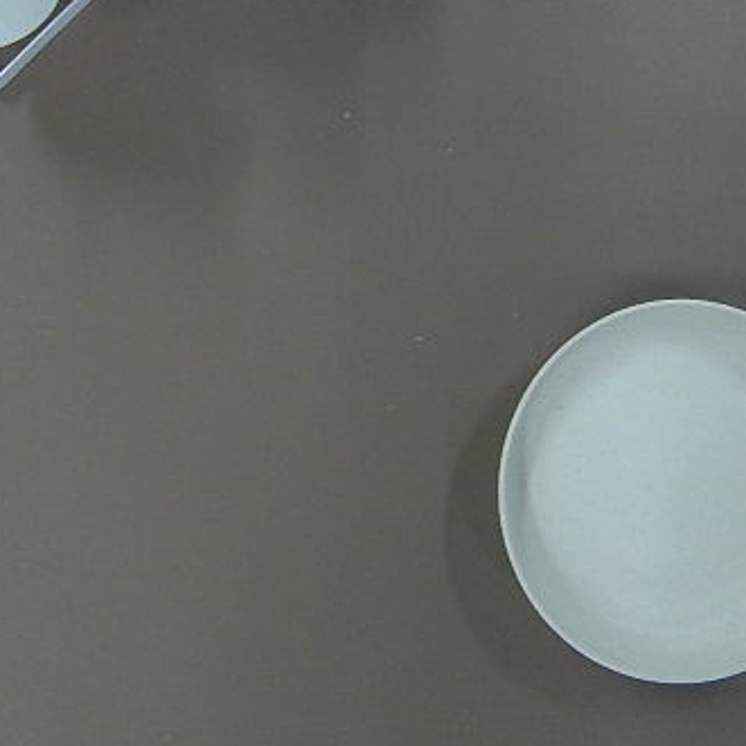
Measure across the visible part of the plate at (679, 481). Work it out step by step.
Actual size ≈ 19.1 cm
Edge pixels: (680, 300), (680, 681)
Size in pixels = 681 − 300 = 381 px
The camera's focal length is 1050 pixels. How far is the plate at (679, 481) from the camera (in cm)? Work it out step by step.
Depth = focal length × actual size ÷ size in pixels = 1050 × 19.1 ÷ 381 = 52.6 cm
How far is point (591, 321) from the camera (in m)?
0.559
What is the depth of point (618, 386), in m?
0.541
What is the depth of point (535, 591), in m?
0.524
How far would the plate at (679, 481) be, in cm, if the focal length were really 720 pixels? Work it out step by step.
Depth = focal length × actual size ÷ size in pixels = 720 × 19.1 ÷ 381 = 36.1 cm
